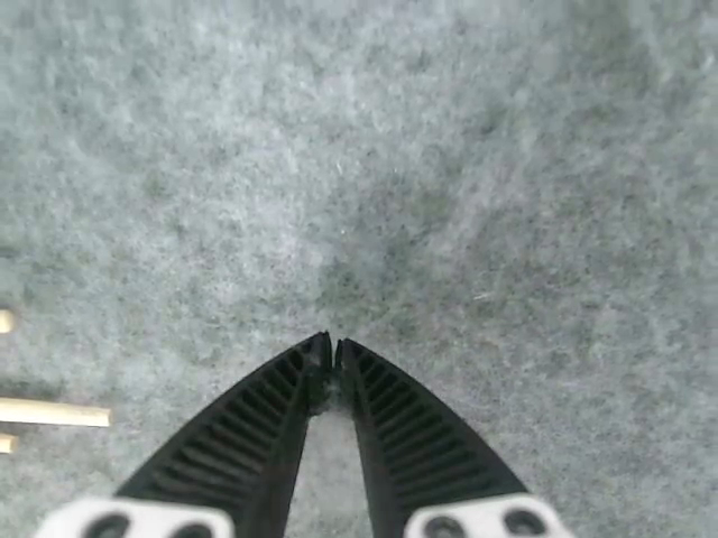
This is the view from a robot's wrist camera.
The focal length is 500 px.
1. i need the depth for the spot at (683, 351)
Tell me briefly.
Estimated at 13.2 cm.
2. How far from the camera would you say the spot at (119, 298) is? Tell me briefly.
About 12.8 cm.
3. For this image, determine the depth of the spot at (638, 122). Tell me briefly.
Around 11.7 cm.
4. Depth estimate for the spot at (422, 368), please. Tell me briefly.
That's 13.3 cm.
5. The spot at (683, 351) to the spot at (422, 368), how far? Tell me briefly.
I'd say 6.8 cm.
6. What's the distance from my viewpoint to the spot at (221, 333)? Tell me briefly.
Approximately 13.0 cm.
